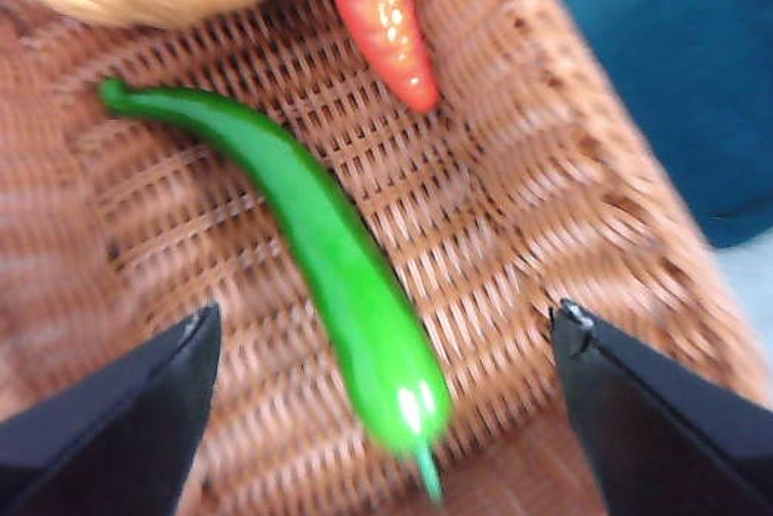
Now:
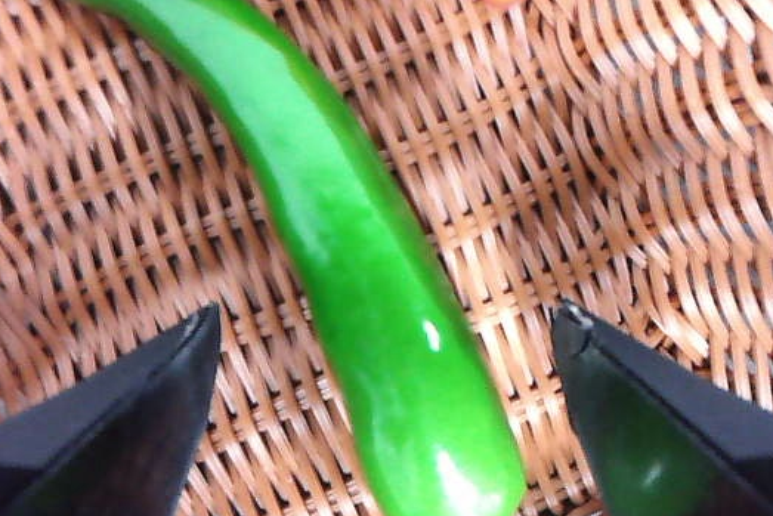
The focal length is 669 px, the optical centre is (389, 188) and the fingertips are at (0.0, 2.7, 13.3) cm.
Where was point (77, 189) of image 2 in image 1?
[158, 241]
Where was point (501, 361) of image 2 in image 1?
[438, 338]
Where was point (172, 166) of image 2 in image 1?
[219, 222]
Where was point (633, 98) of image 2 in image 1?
[504, 166]
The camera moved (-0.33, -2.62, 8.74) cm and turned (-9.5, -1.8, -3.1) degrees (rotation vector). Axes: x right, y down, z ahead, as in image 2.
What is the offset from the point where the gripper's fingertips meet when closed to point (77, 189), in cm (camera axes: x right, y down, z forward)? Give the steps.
Same point in image 1: (158, 241)
Lens distortion: small
With the camera's turn undone = (158, 241) rotated by (9.5, 1.8, 3.1) degrees = (181, 118)
Shift in x = 181 - 77 = 104 px
Pixels from centre = 181 - 389 = -208 px
Depth = (focal length * move right - pixels from centre * move ahead) / shift = (669 * (-0.33) - (-208) * 8.74) / 104 = (-220.77 - (-1817.92)) / 104 = 1597.15 / 104 = 15.4 cm
Right of the camera = (x - centre x) * depth / focal length = (77 - 389) * 15.4 / 669 = -7.2 cm
Down from the camera = (y - centre y) * depth / focal length = (189 - 188) * 15.4 / 669 = 0.0 cm
Offset = (right, down, depth) - fingertips = (-7.2, 0.0, 15.4) - (0.0, 2.7, 13.3) = (-7.2, -2.7, 2.1) cm
Between the fingers? no
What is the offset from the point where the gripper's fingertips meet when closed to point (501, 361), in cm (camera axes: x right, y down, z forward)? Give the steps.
Same point in image 1: (438, 338)
Lens distortion: small
With the camera's turn undone = (438, 338) rotated by (9.5, 1.8, 3.1) degrees = (453, 228)
Shift in y = 228 - 361 = -133 px
Pixels from centre = 228 - 188 = 40 px
Depth = (focal length * move down - pixels from centre * move ahead) / shift = (669 * (-2.62) - 40 * 8.74) / (-133) = (-1752.78 - 349.6) / (-133) = -2102.38 / (-133) = 15.8 cm
Right of the camera = (x - centre x) * depth / focal length = (501 - 389) * 15.8 / 669 = 2.6 cm
Down from the camera = (y - centre y) * depth / focal length = (361 - 188) * 15.8 / 669 = 4.1 cm
Offset = (right, down, depth) - fingertips = (2.6, 4.1, 15.8) - (0.0, 2.7, 13.3) = (2.6, 1.4, 2.5) cm
Between the fingers? no
